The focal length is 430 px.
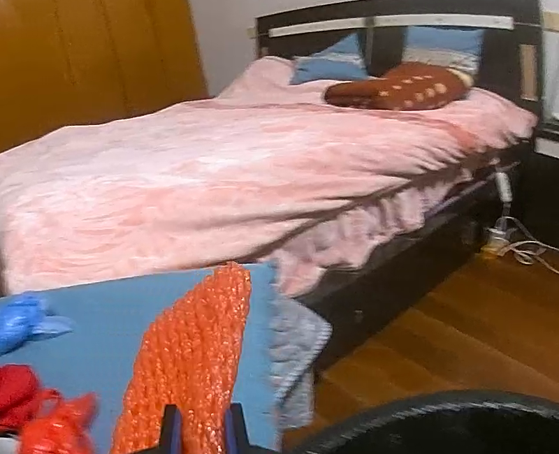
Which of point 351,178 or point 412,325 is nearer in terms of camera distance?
point 351,178

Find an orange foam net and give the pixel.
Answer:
(193, 360)

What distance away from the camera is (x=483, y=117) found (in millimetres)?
1461

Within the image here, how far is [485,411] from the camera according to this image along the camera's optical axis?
264 millimetres

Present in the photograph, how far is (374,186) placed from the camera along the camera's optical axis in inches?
39.91

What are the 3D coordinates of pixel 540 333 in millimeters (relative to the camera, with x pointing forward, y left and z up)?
(1084, -795, -264)

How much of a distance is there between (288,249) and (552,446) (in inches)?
26.41

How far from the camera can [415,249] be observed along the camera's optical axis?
1164 millimetres

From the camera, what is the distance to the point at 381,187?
1.029m

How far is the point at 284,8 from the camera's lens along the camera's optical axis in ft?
8.816

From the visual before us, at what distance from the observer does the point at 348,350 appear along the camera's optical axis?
3.519ft

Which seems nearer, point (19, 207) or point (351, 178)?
point (19, 207)

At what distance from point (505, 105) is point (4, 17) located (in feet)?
10.303

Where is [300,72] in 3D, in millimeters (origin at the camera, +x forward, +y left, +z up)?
(2296, -140, 869)

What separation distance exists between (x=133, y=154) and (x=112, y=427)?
988mm

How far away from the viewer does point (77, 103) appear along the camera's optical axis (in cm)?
294.8

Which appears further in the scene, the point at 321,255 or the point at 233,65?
the point at 233,65

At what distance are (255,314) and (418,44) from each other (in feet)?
6.357
